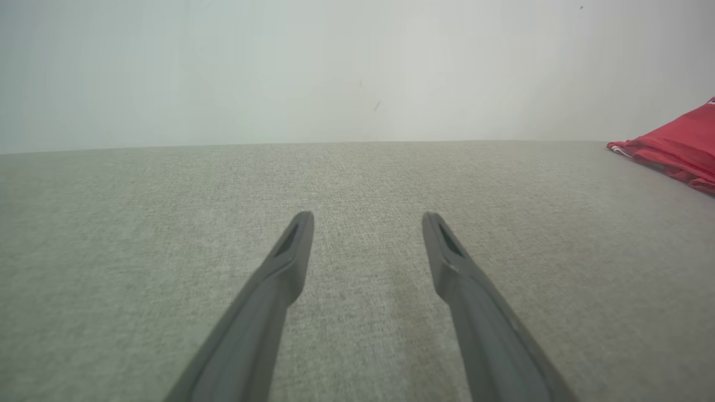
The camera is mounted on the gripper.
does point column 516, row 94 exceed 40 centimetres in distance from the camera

yes

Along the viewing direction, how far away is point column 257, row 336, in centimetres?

6.5 centimetres

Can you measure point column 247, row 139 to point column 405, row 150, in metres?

0.282 metres

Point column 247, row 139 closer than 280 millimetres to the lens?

no

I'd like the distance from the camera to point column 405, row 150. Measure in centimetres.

28.7 centimetres

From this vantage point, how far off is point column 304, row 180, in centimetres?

19.8 centimetres

